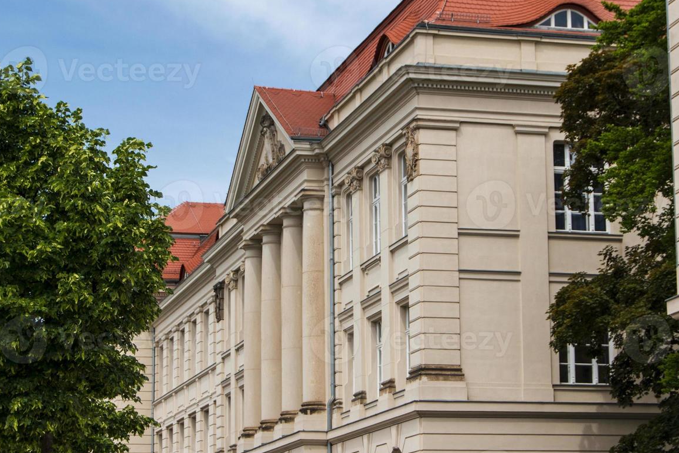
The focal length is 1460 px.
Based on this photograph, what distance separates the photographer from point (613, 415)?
1426 inches

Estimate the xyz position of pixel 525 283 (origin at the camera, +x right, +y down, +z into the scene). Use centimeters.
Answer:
(466, 142, 3637)

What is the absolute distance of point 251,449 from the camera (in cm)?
4951

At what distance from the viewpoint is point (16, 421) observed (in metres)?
32.0

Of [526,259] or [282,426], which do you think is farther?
[282,426]

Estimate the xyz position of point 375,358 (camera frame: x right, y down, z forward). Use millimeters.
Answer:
(981, 3581, 39651)

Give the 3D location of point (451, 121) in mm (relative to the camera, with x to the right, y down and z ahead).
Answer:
(2816, -2640, 36499)

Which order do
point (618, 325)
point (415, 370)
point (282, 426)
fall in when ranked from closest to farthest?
point (618, 325), point (415, 370), point (282, 426)

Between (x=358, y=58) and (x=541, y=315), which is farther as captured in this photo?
(x=358, y=58)

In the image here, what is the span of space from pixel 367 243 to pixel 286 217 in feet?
19.4

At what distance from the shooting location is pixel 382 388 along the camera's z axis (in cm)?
3809

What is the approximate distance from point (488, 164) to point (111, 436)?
38.5 ft

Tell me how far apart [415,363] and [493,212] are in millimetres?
4302

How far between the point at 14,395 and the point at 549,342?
12990 millimetres

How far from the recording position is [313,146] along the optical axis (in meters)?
43.3

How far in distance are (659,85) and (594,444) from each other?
1012cm

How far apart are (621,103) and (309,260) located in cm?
1439

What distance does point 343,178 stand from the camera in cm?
4232

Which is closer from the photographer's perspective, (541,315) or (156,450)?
(541,315)

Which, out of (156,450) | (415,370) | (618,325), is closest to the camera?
(618,325)

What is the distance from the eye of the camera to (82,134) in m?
35.3

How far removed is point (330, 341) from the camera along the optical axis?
42.8 metres

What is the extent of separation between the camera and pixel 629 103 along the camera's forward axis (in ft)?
104
